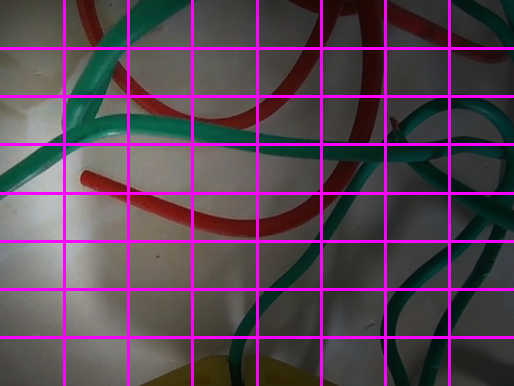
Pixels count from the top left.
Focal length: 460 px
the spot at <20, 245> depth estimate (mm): 90
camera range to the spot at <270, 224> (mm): 98
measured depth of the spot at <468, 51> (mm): 114
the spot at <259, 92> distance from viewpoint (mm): 103
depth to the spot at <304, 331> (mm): 102
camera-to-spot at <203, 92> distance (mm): 101
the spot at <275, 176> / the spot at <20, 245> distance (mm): 56
